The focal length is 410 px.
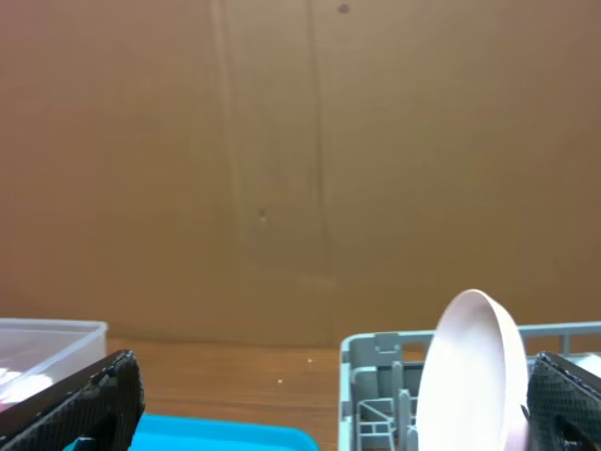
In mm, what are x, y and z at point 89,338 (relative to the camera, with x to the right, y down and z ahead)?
(-278, 150, 560)

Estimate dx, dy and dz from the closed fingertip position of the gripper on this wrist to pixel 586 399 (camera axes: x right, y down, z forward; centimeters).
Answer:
(4.5, -0.3, -2.5)

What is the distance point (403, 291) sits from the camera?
2.040 ft

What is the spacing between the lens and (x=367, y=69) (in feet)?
1.860

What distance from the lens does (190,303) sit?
74.2cm

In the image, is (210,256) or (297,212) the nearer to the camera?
(297,212)

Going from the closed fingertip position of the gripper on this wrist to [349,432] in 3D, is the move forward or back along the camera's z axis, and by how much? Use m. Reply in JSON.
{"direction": "forward", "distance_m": 0.236}

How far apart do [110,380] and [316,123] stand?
0.554m

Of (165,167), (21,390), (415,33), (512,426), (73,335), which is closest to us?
(512,426)

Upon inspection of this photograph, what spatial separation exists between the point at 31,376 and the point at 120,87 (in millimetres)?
444

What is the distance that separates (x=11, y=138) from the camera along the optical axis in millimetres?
767

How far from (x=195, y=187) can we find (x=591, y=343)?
0.604 m

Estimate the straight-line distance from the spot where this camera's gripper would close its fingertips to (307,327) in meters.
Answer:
0.605

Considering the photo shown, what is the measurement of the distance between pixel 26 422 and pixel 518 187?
596 mm

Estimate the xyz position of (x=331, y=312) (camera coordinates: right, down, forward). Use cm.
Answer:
(5.1, 14.3, 66.6)

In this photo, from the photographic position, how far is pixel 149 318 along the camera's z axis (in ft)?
2.545

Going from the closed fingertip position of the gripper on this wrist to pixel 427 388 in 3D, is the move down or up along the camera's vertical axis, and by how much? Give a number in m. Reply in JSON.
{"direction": "down", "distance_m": 0.128}

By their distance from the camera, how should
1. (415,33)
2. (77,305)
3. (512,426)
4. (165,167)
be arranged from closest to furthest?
1. (512,426)
2. (415,33)
3. (165,167)
4. (77,305)

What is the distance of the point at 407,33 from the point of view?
542 millimetres

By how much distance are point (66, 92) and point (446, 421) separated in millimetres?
750

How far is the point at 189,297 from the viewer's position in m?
0.739

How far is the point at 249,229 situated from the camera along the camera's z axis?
26.57 inches

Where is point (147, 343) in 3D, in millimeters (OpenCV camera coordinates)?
(-280, 218, 771)

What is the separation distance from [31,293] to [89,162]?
31.7 centimetres

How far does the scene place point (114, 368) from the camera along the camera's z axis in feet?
0.289

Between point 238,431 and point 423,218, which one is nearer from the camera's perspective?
point 238,431

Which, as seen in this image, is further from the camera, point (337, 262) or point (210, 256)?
point (210, 256)
